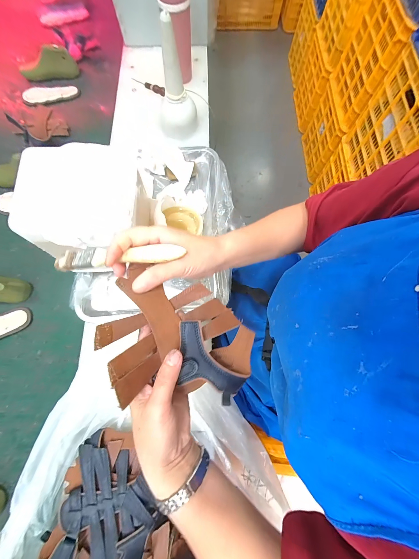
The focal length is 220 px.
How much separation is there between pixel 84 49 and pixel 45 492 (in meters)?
1.081

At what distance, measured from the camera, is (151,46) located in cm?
62.5

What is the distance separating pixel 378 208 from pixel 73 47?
0.967 m

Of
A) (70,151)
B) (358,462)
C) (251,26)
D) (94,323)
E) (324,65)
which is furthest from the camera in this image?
(251,26)

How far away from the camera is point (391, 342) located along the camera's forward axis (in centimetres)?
15.1

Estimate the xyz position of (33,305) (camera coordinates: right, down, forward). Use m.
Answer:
(-0.382, 0.057, 0.477)

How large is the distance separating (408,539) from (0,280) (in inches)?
25.92

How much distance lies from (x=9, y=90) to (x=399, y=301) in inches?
40.91

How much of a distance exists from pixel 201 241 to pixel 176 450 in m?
0.206

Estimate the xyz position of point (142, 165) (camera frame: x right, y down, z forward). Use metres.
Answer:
(-0.150, -0.255, 0.492)

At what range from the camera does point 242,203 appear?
135.4 cm

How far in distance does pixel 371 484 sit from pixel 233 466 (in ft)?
0.870

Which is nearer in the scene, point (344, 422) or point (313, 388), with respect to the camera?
point (344, 422)

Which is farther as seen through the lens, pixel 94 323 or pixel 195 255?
pixel 94 323

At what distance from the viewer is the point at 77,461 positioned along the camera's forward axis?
0.341m

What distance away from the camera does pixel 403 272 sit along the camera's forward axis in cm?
14.8

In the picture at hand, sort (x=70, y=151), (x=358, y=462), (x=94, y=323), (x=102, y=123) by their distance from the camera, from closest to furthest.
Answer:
(x=358, y=462) → (x=70, y=151) → (x=94, y=323) → (x=102, y=123)

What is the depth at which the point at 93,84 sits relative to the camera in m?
0.671

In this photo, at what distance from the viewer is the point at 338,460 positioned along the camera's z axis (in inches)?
6.37

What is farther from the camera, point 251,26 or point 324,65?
point 251,26

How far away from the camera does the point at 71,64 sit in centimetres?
63.4

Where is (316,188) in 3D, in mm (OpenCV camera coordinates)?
(637, -542, 1310)

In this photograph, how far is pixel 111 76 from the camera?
67.2 cm
